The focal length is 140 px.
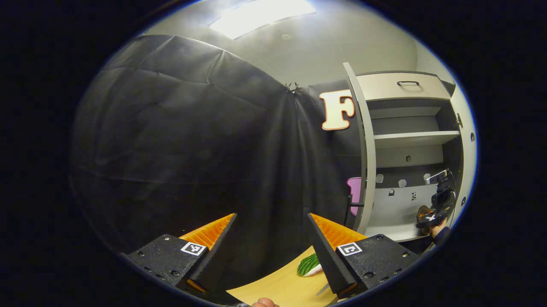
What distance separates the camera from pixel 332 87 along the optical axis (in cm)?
77.3

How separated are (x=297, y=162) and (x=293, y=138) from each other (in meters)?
0.18

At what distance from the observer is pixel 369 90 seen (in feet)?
1.23

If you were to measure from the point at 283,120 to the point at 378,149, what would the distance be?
58.9cm

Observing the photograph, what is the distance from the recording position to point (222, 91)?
18.42 inches

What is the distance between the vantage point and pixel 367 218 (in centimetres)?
17.9

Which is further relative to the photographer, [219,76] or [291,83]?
[291,83]

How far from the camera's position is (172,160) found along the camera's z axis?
31.8cm

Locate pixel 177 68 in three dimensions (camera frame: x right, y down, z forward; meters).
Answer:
(-0.340, -0.348, 0.296)

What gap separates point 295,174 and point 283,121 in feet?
1.26

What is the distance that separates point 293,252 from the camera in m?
0.82

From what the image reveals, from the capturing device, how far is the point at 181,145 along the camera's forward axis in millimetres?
345

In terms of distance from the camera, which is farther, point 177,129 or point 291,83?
point 291,83

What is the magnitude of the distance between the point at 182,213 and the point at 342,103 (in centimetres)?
96.5

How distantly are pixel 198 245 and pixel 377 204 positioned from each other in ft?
2.50

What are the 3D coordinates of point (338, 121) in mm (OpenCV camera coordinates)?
(377, -225, 719)

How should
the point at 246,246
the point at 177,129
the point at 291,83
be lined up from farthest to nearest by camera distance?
the point at 291,83 → the point at 246,246 → the point at 177,129

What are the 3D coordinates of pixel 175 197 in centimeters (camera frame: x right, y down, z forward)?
(-29.0, 14.2, 31.3)

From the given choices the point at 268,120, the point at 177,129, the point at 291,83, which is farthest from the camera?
the point at 291,83

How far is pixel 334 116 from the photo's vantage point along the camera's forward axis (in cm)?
73.8

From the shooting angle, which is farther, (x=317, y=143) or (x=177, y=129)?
(x=317, y=143)

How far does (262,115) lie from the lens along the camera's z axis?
0.67m

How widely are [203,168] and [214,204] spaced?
149 millimetres
